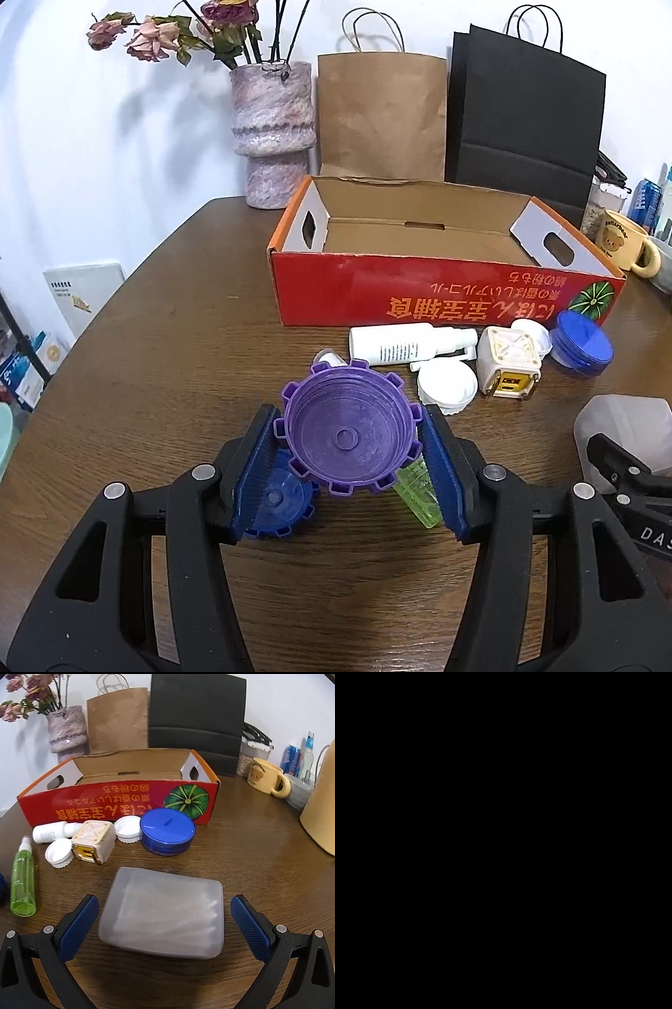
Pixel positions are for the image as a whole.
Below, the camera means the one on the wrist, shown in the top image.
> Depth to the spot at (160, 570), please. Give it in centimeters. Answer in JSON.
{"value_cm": 11.8}
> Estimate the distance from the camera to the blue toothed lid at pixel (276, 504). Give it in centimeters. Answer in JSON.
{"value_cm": 14.2}
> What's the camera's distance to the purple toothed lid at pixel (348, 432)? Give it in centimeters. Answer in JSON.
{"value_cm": 11.4}
